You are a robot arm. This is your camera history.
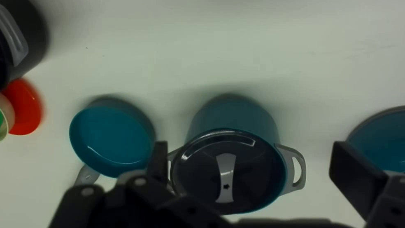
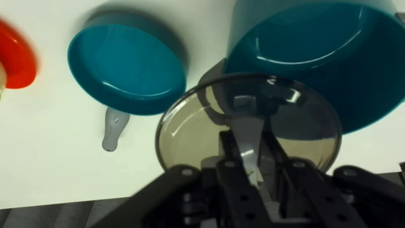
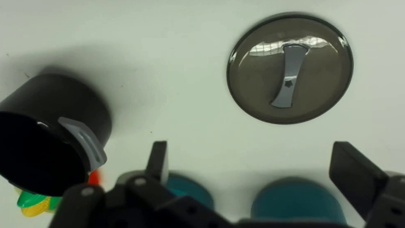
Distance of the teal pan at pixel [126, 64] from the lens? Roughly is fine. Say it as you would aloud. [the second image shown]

three hundred four millimetres

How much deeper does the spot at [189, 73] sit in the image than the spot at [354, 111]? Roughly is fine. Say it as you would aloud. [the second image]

seventy-seven millimetres

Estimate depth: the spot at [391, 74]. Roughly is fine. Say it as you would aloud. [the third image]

two hundred eighty-four millimetres

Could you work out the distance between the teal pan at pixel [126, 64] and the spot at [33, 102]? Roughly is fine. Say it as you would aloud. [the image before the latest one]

one hundred fifty-six millimetres

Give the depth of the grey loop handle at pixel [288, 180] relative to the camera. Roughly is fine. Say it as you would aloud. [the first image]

three hundred ten millimetres

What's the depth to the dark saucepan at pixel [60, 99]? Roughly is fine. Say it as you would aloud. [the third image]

two hundred eighty-four millimetres

